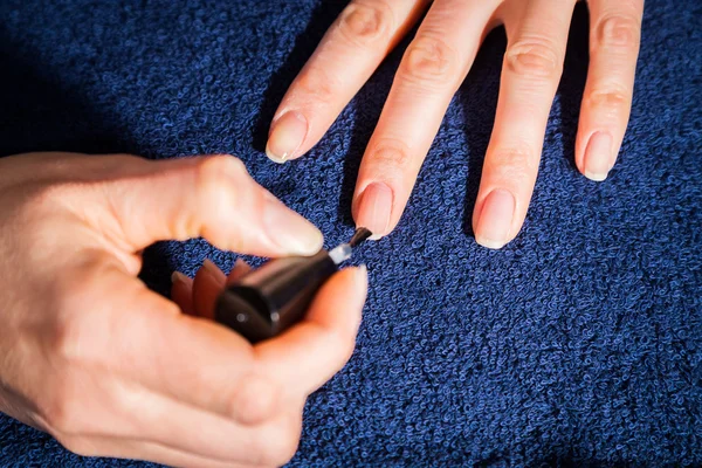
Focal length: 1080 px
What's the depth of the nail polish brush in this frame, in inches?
~11.8 inches
